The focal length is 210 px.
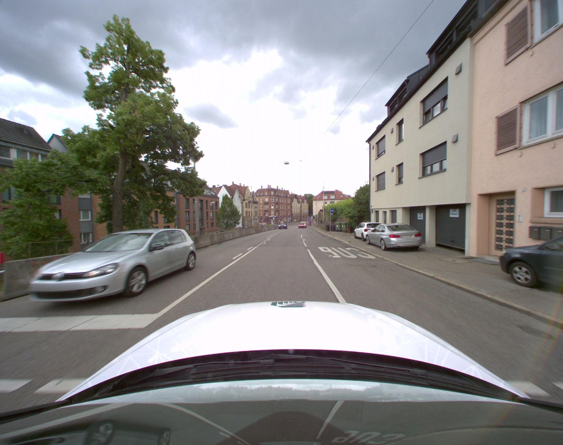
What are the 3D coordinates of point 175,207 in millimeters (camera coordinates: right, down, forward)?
(-8433, -1016, 16158)

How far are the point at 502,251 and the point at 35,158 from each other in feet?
58.5

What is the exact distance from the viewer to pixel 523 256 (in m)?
4.85

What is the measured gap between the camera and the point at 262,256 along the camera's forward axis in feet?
30.7

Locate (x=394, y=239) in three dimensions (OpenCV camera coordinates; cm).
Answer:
(549, 91, 1062)

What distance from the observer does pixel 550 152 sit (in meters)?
5.94

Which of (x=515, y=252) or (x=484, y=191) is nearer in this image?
(x=515, y=252)

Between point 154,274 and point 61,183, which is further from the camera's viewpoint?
point 61,183

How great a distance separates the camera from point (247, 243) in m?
15.8

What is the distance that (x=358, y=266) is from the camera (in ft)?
23.6

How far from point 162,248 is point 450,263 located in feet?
30.0

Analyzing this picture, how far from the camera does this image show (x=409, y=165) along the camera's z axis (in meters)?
13.3

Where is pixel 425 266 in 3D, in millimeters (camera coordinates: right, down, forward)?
(4745, 1515, 7155)

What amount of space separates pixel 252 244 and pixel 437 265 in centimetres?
1104

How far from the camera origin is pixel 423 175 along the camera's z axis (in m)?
11.8

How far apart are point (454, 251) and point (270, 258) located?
325 inches

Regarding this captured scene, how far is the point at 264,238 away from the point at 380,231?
11.5 metres

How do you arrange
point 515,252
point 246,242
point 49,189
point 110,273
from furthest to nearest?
1. point 246,242
2. point 49,189
3. point 515,252
4. point 110,273

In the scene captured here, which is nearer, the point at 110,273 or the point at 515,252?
the point at 110,273

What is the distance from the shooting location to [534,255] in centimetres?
466

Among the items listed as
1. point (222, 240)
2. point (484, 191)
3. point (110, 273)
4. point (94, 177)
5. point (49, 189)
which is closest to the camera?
point (110, 273)

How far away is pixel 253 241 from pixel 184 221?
32606 mm

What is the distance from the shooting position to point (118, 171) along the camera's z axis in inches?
475
